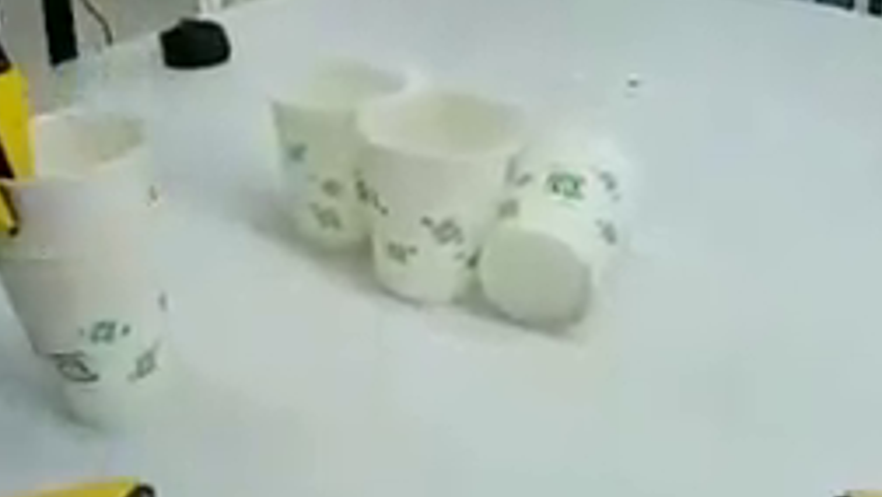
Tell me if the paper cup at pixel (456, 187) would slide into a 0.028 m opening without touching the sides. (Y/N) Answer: N.
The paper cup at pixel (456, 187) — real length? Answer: 0.101 m.
